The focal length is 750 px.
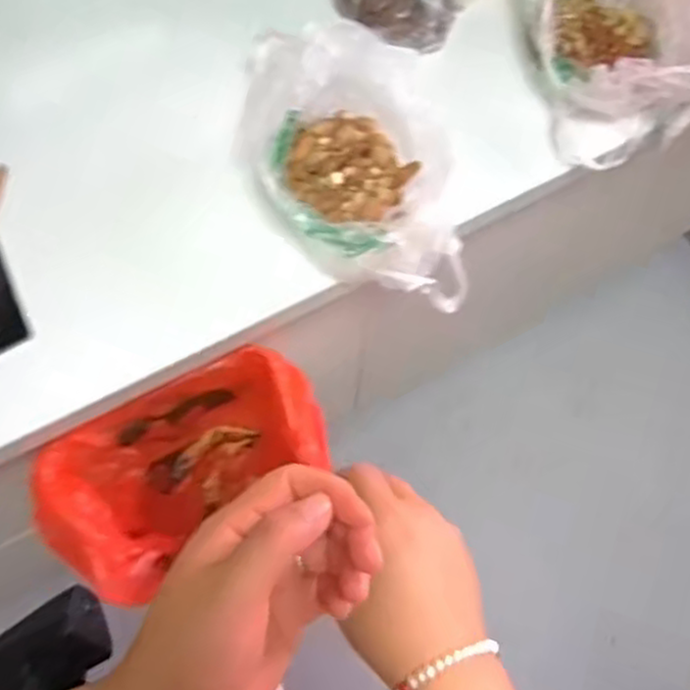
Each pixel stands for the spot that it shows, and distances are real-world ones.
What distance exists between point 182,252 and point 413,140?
671mm

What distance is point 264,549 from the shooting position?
1.027 feet

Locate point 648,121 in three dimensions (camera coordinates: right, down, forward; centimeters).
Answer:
(32.1, -23.7, 75.5)

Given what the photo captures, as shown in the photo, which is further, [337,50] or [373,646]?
[337,50]

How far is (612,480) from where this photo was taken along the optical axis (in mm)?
1975

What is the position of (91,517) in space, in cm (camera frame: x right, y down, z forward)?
(-24.3, 16.4, 75.5)

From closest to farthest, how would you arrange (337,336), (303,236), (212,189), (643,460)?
1. (303,236)
2. (337,336)
3. (212,189)
4. (643,460)

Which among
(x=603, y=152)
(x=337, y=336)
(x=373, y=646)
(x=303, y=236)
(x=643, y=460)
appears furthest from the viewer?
(x=643, y=460)

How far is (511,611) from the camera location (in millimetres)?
2074

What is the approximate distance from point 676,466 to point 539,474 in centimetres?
36.1

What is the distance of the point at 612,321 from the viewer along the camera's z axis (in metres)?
1.920

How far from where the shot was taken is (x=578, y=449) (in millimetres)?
2019

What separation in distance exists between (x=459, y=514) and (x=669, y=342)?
0.751 m

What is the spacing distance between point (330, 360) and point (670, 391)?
1.155 m

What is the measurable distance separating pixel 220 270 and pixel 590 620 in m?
1.359

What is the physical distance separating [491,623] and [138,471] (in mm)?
1530

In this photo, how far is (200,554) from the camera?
0.331 m

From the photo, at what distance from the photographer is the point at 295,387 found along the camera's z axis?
0.772 m

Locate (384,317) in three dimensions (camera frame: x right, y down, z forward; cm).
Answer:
(5.7, -4.1, 104.9)

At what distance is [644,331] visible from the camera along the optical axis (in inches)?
73.88

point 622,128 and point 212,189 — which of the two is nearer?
point 622,128

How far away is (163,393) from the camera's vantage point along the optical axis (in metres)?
0.767
